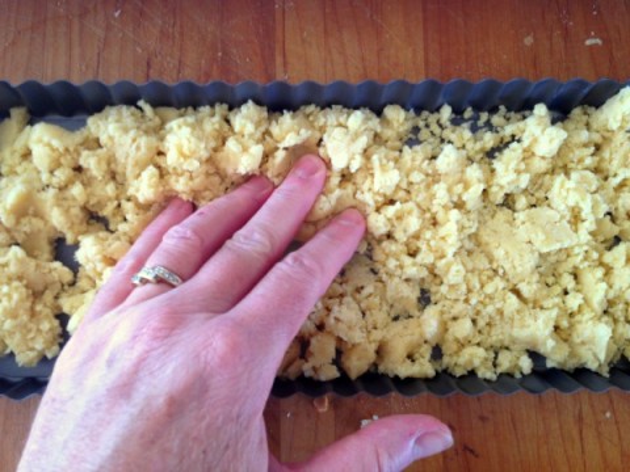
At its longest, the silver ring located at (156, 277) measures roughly 20 millimeters.
